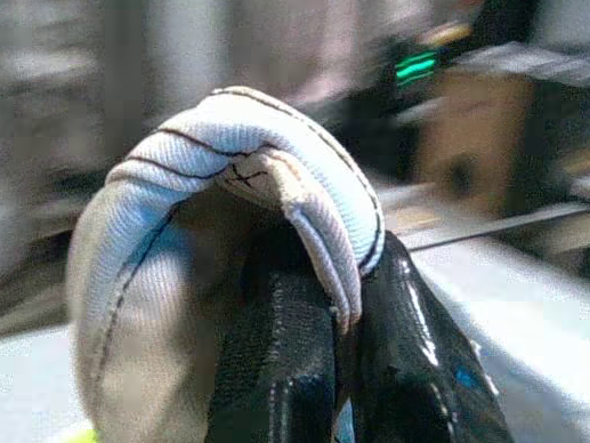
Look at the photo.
Compute the depth of point (150, 286) in camera coordinates. A rough figure will do.
8 centimetres.
Taking depth into account, what's the distance between point (150, 286) and point (413, 284)? A rough figure will do.
4 centimetres.
Depth-wise, how much farther is point (523, 146) than point (203, 292)? A rough figure will do.
86 centimetres.
Need the closer of point (514, 121) and point (364, 252) to the camera.
Point (364, 252).
How far is point (203, 292) away from point (514, 121)? A rough figure will do.
100 centimetres.
What distance separates point (413, 284) from the camera? A rough figure will do.
7 centimetres.
Measure the straight-line distance from point (364, 252) to point (523, 146). A rough figure will do.
100 centimetres.
Point (256, 147) — depth? A rough figure will do.
7 centimetres.
